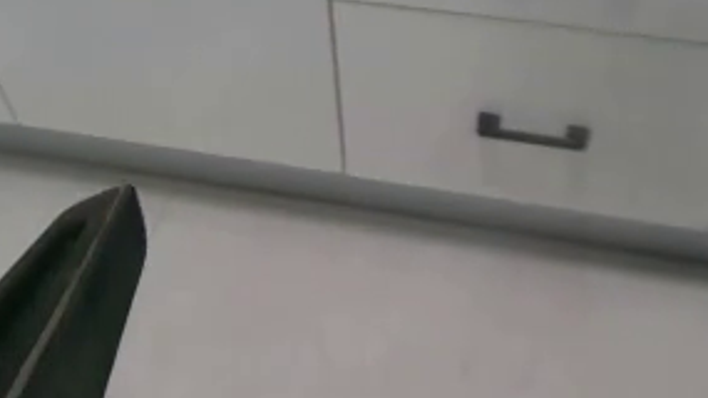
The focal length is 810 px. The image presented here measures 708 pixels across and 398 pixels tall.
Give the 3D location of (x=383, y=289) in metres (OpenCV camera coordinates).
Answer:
(0.031, 0.102, 0.914)

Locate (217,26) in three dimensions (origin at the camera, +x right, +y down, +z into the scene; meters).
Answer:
(-0.130, -0.162, 0.782)

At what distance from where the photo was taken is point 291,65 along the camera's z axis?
2.605ft

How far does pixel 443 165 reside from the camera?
2.743 feet

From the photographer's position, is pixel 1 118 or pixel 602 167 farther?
pixel 1 118

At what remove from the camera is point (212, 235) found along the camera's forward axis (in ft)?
3.23

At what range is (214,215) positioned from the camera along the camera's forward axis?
1005 millimetres

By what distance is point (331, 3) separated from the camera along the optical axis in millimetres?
730

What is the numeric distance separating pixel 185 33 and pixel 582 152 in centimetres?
39.9

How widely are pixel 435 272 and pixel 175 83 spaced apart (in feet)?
1.15

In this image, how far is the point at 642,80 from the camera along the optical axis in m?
0.70

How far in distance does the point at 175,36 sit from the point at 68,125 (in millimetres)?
219

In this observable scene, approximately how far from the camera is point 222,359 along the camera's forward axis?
2.842 feet

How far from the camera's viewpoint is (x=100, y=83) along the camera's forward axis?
87.8cm

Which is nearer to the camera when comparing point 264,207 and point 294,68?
point 294,68

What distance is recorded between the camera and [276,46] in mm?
782

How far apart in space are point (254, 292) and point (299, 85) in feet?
0.82

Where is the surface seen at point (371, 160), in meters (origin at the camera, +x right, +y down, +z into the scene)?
(0.016, -0.040, 0.856)

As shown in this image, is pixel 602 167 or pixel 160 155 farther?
pixel 160 155

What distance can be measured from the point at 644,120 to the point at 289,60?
336 mm

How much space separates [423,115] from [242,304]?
30.2 cm
